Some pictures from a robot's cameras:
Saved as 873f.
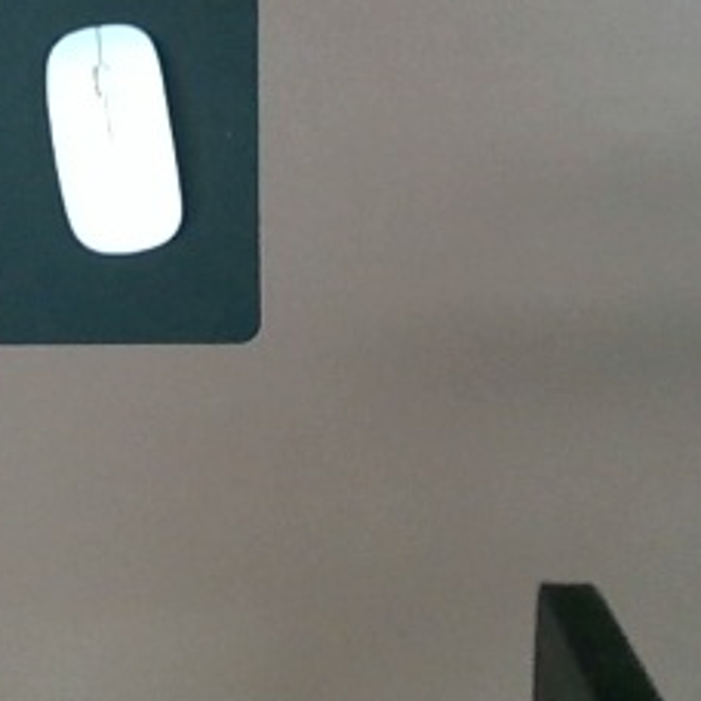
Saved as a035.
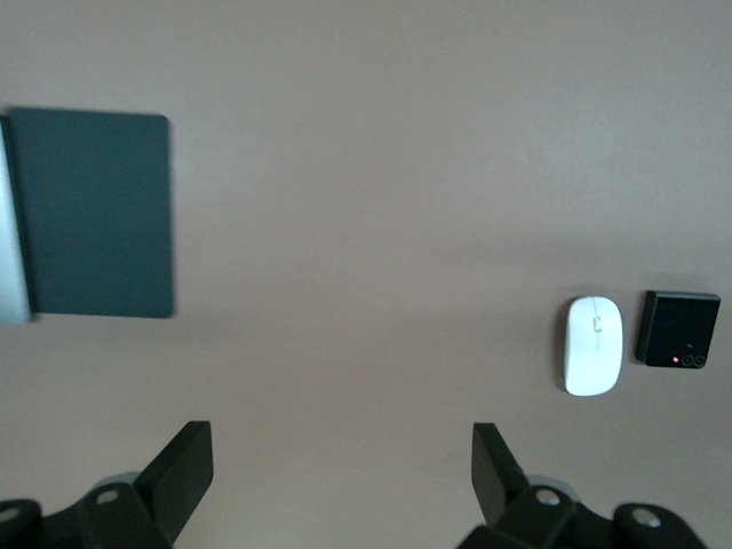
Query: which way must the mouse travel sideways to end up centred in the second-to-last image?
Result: right
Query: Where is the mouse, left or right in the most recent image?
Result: right
